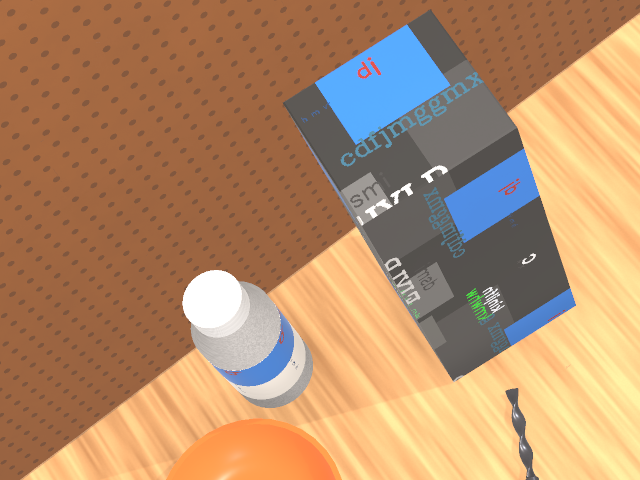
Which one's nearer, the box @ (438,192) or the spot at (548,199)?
Should be the box @ (438,192).

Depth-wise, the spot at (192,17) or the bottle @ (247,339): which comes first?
The nearer one is the bottle @ (247,339).

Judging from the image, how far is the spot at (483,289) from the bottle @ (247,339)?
That's roughly 11.8 cm.

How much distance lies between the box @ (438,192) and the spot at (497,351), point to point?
I'd say 18.5 cm.

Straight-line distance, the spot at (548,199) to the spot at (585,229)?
Just about 2.7 cm.

